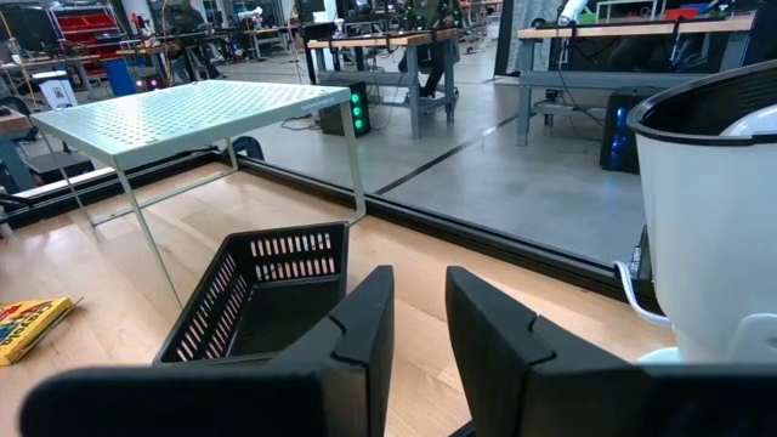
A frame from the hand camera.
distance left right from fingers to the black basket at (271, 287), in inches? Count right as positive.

-4.7

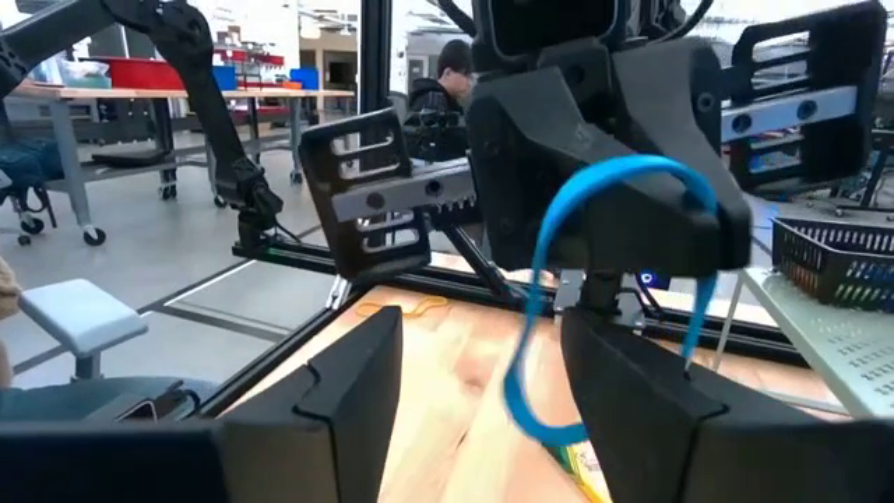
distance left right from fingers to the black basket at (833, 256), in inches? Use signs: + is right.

+12.5

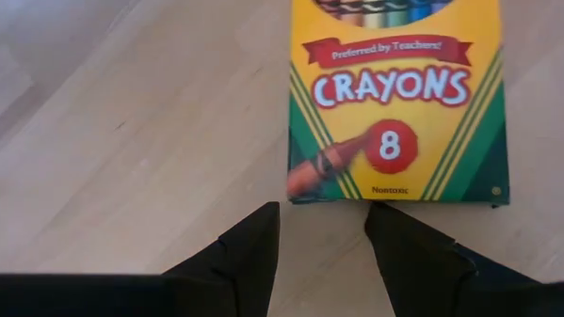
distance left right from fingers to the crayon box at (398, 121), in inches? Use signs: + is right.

+0.9

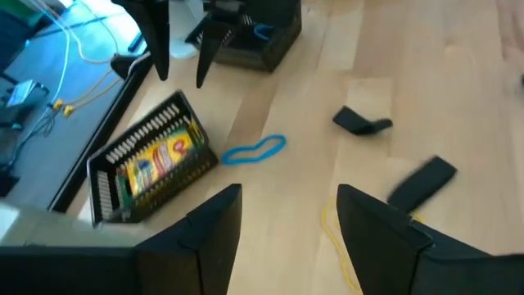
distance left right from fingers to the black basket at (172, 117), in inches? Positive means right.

-5.3

